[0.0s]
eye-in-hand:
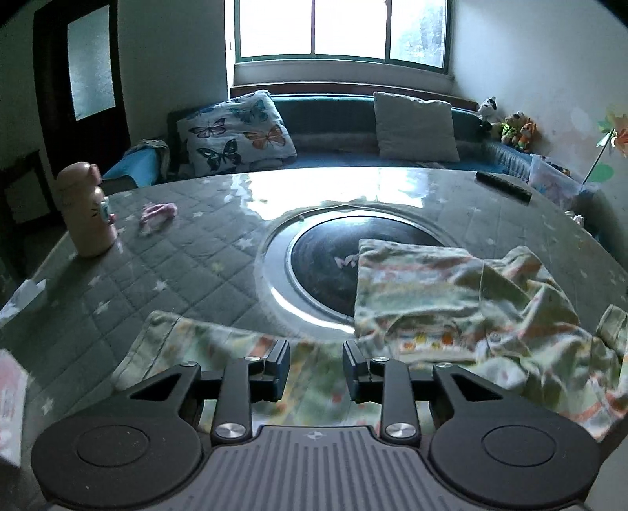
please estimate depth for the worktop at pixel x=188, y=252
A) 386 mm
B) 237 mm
A)
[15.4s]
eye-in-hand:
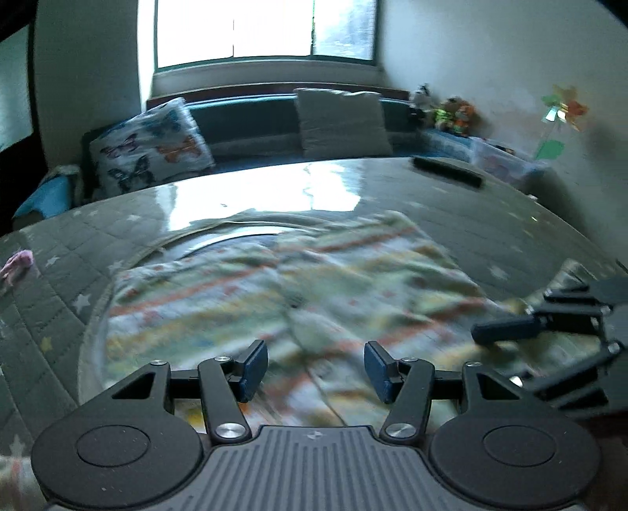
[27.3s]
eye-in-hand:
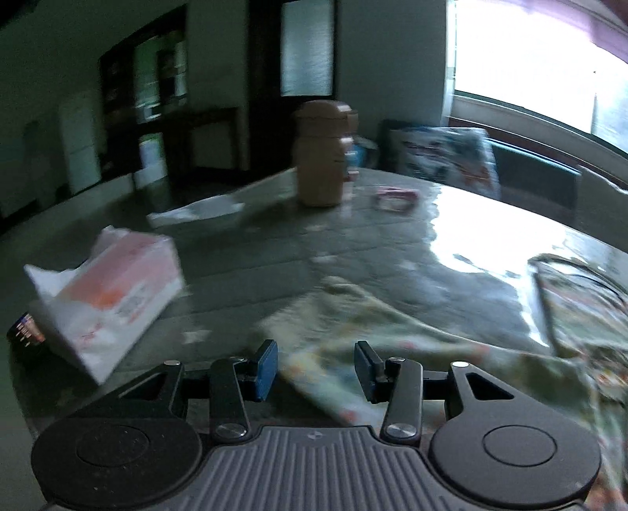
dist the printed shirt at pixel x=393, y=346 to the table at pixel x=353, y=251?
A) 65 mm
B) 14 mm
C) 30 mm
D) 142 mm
D)
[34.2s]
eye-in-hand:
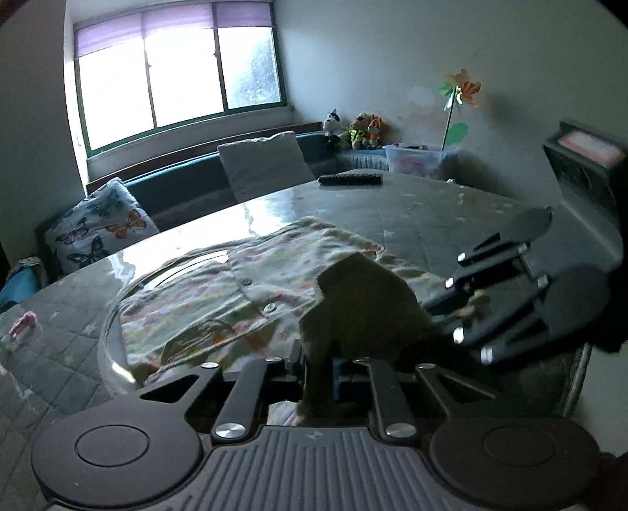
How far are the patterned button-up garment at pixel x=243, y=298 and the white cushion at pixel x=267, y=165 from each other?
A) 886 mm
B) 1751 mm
B)
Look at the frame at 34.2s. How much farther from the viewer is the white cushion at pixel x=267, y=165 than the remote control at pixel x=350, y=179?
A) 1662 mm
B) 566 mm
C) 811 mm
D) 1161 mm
D)
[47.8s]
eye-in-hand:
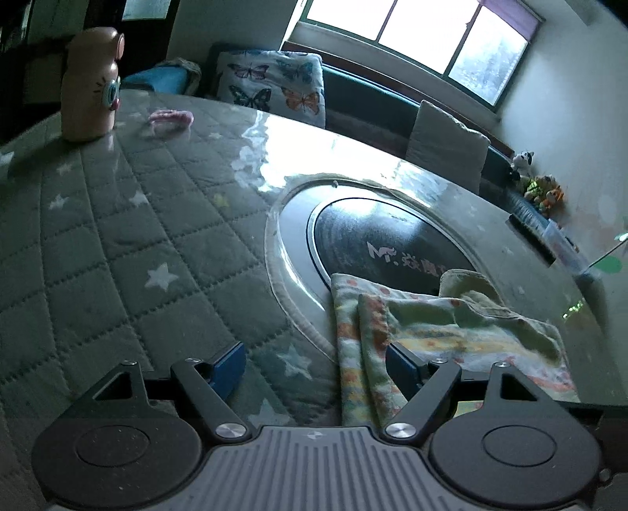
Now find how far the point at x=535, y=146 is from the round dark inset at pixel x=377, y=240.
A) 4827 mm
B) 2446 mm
B)
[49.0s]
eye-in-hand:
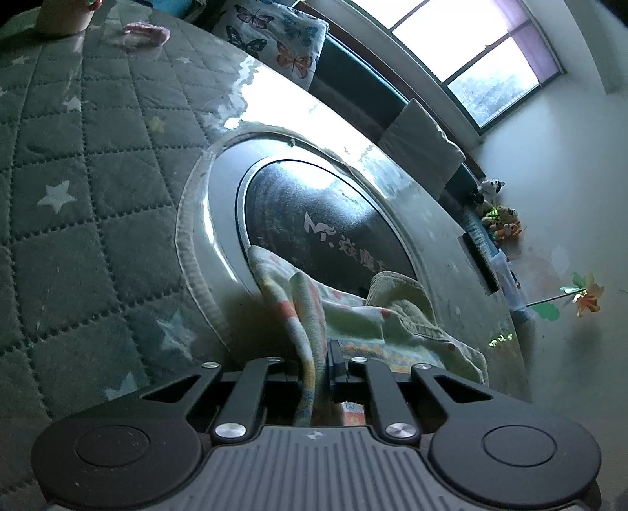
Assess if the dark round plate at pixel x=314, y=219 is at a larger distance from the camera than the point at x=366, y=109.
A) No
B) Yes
A)
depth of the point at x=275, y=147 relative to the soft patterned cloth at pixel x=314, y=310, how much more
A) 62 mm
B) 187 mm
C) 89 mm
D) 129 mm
D)
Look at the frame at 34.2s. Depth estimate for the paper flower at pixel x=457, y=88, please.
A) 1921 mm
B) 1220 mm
B)
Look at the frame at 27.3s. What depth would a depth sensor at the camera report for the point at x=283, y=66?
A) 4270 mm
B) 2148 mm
B)
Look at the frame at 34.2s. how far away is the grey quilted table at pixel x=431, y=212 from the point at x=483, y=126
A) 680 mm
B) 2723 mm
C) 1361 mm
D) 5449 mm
C)
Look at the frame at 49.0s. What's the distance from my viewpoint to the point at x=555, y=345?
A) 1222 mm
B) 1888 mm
A)
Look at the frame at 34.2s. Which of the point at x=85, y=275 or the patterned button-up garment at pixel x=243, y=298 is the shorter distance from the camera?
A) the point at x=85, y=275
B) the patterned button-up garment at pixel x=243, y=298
B)
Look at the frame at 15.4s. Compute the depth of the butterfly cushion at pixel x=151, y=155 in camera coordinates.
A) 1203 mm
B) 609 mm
A)
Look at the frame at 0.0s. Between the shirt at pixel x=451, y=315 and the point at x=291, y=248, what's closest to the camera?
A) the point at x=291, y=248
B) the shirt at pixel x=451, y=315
B)
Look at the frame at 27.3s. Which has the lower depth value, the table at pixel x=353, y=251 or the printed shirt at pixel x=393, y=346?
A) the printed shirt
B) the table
A)
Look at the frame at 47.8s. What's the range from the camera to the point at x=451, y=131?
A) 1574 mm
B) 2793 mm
A)
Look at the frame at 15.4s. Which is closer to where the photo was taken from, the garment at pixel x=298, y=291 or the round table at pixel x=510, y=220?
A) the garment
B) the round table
A)
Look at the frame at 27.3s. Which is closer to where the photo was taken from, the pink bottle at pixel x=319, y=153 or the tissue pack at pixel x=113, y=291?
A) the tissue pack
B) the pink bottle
A)
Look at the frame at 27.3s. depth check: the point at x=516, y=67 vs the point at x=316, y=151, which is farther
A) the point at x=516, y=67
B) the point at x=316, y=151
A)
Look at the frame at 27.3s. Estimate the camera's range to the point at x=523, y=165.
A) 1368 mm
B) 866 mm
A)
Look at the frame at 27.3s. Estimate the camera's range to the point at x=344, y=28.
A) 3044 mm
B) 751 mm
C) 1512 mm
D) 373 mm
C)
